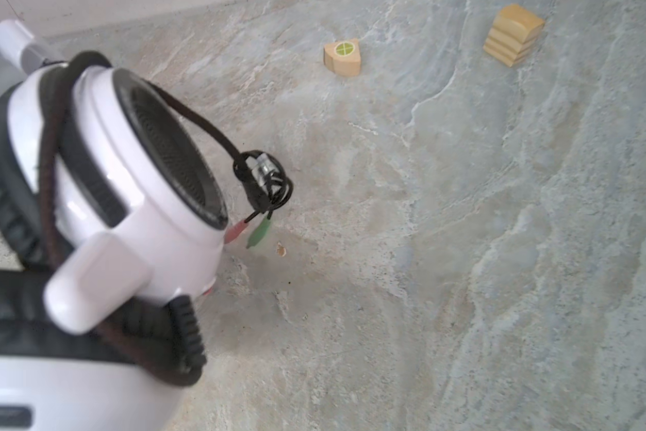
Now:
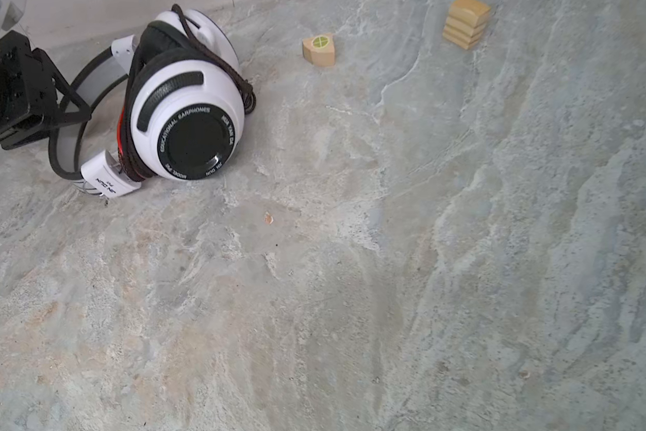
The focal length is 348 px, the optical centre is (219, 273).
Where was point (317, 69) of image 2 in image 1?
[339, 80]
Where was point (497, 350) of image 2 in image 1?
[544, 430]
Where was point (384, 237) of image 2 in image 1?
[413, 282]
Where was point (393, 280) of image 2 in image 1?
[422, 334]
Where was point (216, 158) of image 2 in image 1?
moved
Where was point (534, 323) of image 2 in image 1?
[588, 401]
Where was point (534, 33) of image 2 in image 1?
[590, 52]
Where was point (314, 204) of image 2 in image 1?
[333, 237]
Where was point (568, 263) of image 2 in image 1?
[630, 331]
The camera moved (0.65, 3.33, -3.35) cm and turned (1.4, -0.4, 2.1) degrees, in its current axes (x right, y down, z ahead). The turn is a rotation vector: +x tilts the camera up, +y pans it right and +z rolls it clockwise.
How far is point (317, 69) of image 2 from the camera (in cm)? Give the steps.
Match in image 1: (339, 80)
Lens distortion: small, but non-square pixels can throw off triangulation
Depth ≈ 36.4 cm
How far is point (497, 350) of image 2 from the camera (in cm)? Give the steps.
Match in image 1: (544, 430)
Lens distortion: small, but non-square pixels can throw off triangulation
Depth ≈ 22.3 cm
